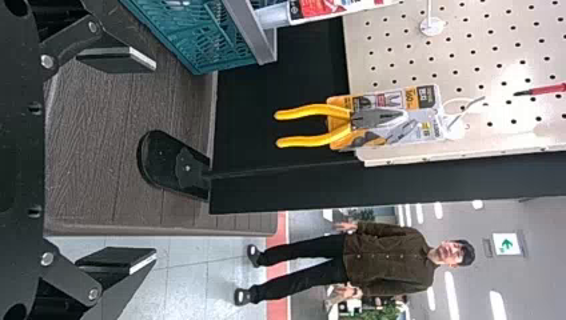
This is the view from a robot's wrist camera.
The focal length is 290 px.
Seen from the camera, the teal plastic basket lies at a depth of 44.4 centimetres.
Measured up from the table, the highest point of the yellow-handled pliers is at 24.2 centimetres.
